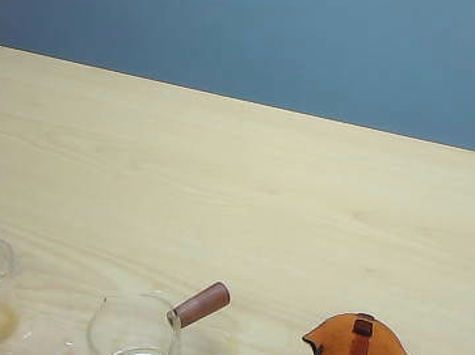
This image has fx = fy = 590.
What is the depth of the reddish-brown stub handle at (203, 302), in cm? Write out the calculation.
Actual size ≈ 4.1 cm
Endpoints: (178, 316), (228, 290)
Apparent size = √((228 - 178)² + (316 - 290)²) = 56 px
Depth = focal length · actual size / apparent size = 590 · 4.1 / 56 = 43.2 cm
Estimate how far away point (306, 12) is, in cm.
94.3
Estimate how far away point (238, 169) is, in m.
0.666
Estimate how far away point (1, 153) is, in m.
0.652
